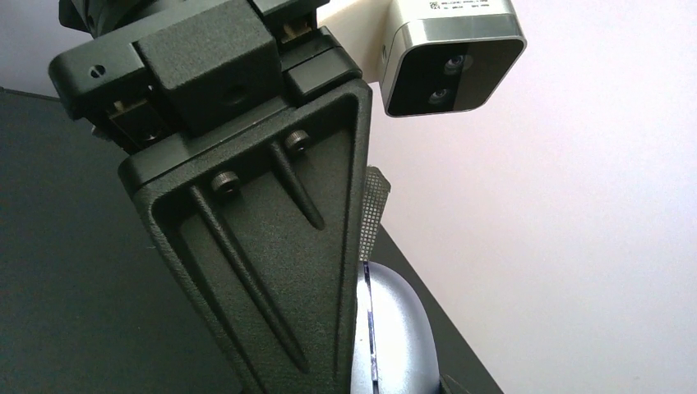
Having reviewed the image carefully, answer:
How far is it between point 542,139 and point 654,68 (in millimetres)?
173

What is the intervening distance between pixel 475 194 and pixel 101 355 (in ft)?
2.040

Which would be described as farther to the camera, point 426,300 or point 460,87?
point 426,300

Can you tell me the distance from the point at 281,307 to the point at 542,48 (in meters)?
0.703

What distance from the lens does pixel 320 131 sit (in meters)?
0.097

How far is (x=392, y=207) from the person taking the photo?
2.682 ft

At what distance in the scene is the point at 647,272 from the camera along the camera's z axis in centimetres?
52.1

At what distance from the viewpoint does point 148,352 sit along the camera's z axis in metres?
0.354

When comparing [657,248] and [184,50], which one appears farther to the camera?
[657,248]

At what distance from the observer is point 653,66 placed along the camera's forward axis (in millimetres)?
518

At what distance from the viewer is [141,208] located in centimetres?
8.1

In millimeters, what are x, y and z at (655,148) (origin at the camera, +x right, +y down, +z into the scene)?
(457, -72, 517)

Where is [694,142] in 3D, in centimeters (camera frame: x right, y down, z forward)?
(48.7, -7.8, 49.0)

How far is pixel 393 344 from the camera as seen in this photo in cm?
9.3

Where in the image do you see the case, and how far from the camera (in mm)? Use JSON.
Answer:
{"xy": [395, 345], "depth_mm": 93}

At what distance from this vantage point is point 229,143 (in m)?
0.088

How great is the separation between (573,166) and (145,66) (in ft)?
2.167
